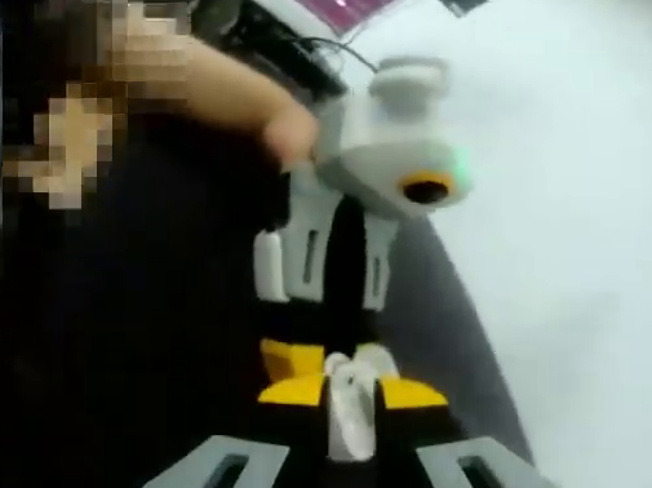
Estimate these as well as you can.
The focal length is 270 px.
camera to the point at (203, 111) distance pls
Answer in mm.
168
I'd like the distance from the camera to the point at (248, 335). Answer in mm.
138
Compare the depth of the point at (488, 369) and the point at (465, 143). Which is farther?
point at (465, 143)
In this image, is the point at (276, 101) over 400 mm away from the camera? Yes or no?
no
